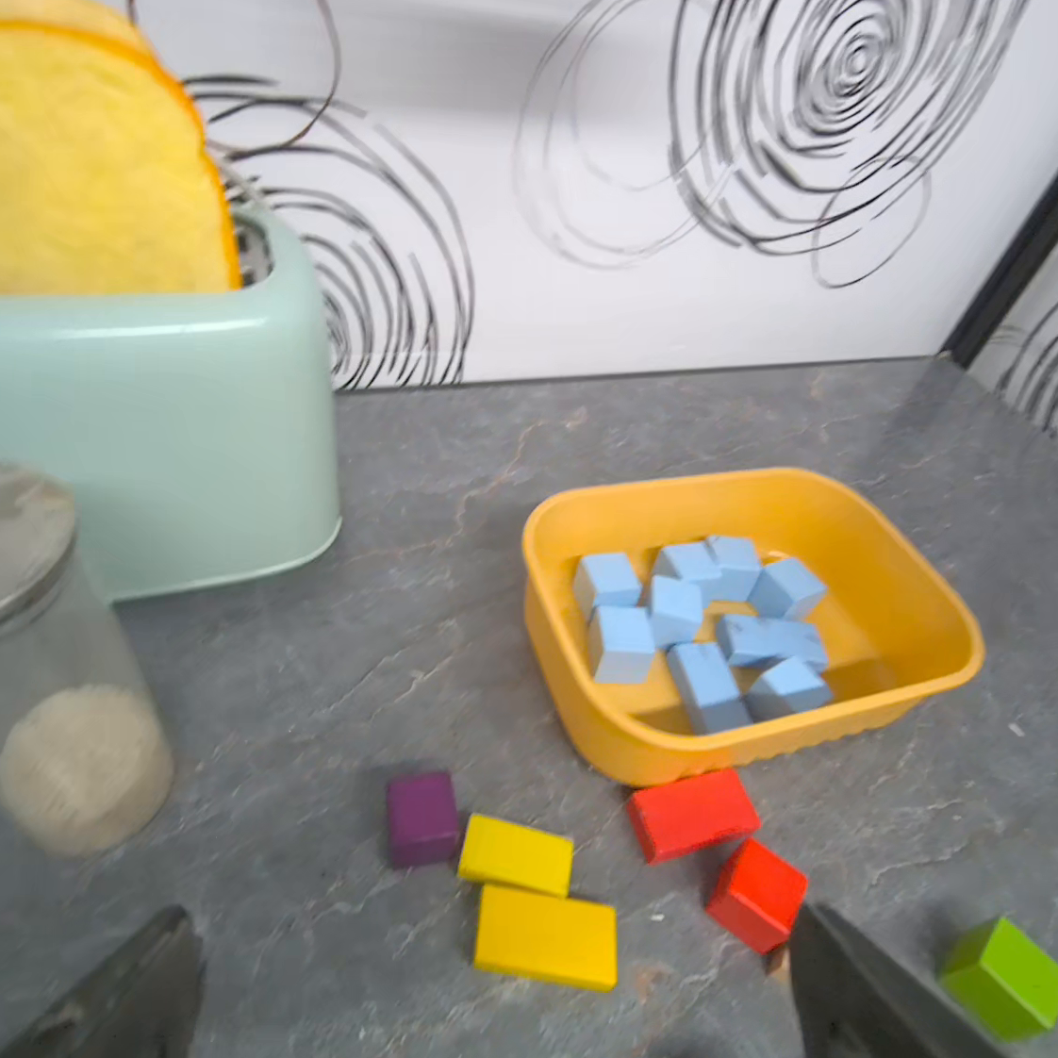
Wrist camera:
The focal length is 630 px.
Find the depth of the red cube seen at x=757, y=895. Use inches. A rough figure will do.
11
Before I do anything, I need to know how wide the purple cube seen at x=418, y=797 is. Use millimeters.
31
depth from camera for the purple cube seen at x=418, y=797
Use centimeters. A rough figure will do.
28
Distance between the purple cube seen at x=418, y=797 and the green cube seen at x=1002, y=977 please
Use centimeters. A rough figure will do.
26
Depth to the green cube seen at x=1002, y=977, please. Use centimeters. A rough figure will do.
27
